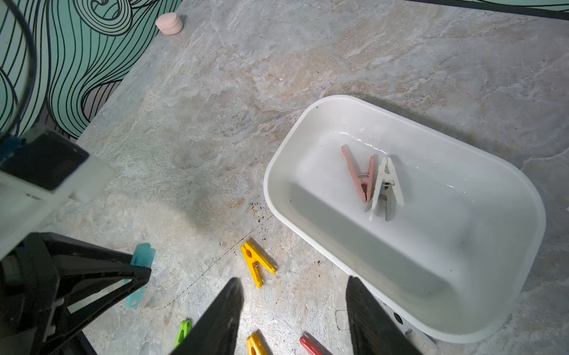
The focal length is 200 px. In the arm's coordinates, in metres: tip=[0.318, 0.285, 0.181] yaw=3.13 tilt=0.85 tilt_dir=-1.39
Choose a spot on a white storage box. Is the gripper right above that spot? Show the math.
White storage box: pixel (276, 160)
Spot straight below the gripper: (319, 270)
Offset right in the picture ≈ -0.040 m
Offset up in the picture ≈ 0.118 m
Picture right, in the arm's axes = (cos(yaw), sin(yaw)) = (cos(3.13), sin(3.13)) = (-1.000, 0.012)
Picture up, in the arm's axes = (-sin(yaw), cos(yaw)) = (-0.012, -1.000)
Move = offset right * picture right + offset up * picture up = -0.040 * (-1.000, 0.012) + 0.118 * (-0.012, -1.000) = (0.039, -0.118) m
Target = tip + move = (0.318, 0.285) + (0.039, -0.118) = (0.357, 0.167) m
Length of the move = sqrt(0.039^2 + (-0.118)^2) = 0.124 m
Lined up (within 0.02 m)? 0.124 >= 0.02, so no
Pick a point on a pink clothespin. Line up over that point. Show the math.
Pink clothespin: pixel (359, 174)
Spot straight below the gripper: (319, 270)
Offset right in the picture ≈ 0.061 m
Offset up in the picture ≈ 0.114 m
Picture right, in the arm's axes = (cos(yaw), sin(yaw)) = (cos(3.13), sin(3.13)) = (-1.000, 0.012)
Picture up, in the arm's axes = (-sin(yaw), cos(yaw)) = (-0.012, -1.000)
Move = offset right * picture right + offset up * picture up = 0.061 * (-1.000, 0.012) + 0.114 * (-0.012, -1.000) = (-0.062, -0.113) m
Target = tip + move = (0.318, 0.285) + (-0.062, -0.113) = (0.256, 0.172) m
Length of the move = sqrt((-0.062)^2 + (-0.113)^2) = 0.129 m
Lined up before moving (within 0.02 m)? 0.129 >= 0.02, so no
